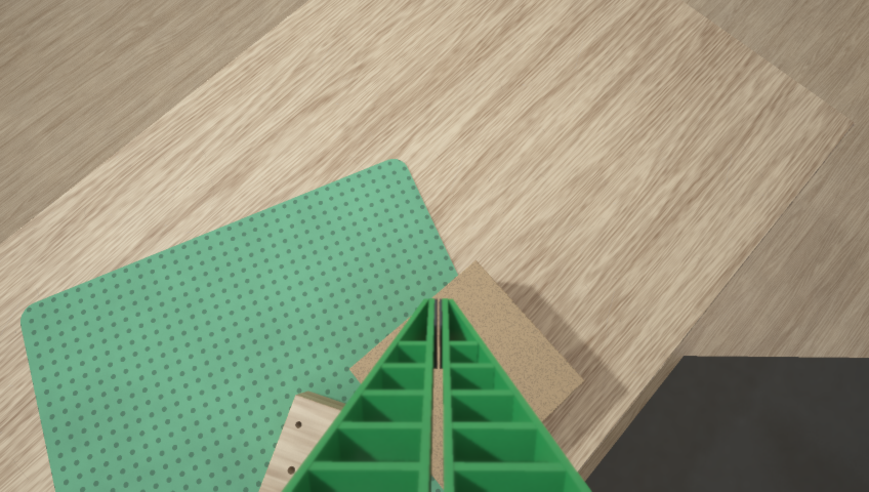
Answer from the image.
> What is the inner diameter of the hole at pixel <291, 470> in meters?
0.006 meters
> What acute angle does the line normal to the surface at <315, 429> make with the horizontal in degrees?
90 deg
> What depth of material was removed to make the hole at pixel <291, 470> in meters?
0.010 meters
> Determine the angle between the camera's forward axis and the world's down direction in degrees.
14 deg
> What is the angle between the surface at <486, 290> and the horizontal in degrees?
0 deg
